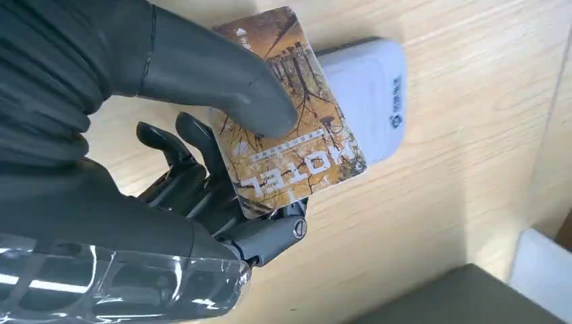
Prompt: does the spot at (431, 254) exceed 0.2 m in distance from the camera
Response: yes

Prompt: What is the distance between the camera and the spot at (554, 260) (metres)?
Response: approx. 0.344 m

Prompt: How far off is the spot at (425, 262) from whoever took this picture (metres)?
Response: approx. 0.350 m

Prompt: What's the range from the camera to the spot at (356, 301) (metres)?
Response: approx. 0.347 m

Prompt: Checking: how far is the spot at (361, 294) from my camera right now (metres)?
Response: approx. 0.345 m

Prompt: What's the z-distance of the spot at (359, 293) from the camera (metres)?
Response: approx. 0.343 m

